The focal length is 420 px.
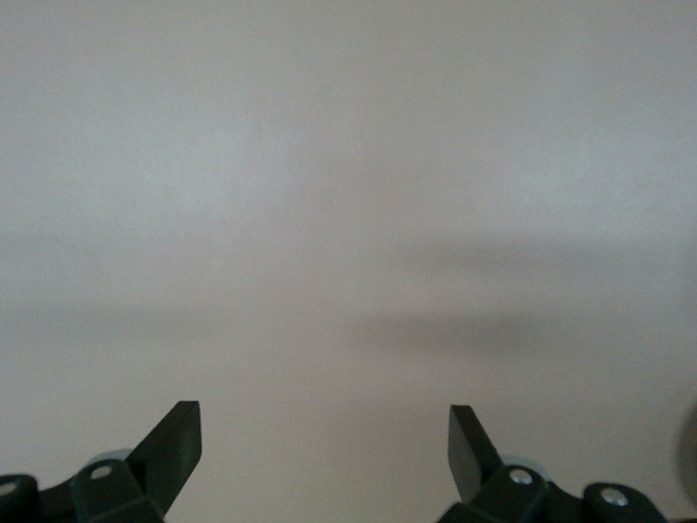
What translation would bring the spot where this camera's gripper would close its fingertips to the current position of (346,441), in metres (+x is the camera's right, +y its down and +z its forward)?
(0.005, 0.131, 0.299)

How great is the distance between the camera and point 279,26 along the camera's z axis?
404 millimetres

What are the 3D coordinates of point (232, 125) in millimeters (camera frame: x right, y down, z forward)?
(-118, -139, 416)

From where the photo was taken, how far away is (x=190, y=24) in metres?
0.40

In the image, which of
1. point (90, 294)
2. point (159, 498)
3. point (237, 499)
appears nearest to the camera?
point (159, 498)

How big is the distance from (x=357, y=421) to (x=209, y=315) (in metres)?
0.20

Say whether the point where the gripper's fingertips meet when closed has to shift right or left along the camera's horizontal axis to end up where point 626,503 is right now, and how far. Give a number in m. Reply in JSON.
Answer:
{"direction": "right", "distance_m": 0.071}

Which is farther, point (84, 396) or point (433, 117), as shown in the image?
point (84, 396)

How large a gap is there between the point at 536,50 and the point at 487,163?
0.386 ft

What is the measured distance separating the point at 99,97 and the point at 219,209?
0.518ft

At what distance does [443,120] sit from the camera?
0.42 metres

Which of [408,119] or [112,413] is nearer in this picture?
[408,119]

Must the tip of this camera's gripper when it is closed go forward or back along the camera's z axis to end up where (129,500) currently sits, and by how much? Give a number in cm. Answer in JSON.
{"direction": "back", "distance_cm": 6.9}

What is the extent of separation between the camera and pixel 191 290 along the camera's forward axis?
439 millimetres

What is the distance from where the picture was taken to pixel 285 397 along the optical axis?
0.46m

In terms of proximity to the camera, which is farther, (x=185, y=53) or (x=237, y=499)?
(x=237, y=499)

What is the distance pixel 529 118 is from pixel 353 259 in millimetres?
226

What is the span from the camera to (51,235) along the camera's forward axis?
16.90 inches

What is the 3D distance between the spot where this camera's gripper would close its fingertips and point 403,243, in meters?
0.29

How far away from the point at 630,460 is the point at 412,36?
51.3 cm

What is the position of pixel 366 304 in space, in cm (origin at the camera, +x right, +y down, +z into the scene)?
(1.5, 4.0, 44.2)

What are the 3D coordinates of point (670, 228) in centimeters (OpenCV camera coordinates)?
(33.1, -3.9, 43.5)

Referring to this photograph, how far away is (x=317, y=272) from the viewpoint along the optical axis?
17.22 inches

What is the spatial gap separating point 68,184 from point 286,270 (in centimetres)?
23.7

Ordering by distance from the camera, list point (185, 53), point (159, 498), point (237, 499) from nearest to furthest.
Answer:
1. point (159, 498)
2. point (185, 53)
3. point (237, 499)

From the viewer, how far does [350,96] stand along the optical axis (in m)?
0.41

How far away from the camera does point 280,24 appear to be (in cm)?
40.4
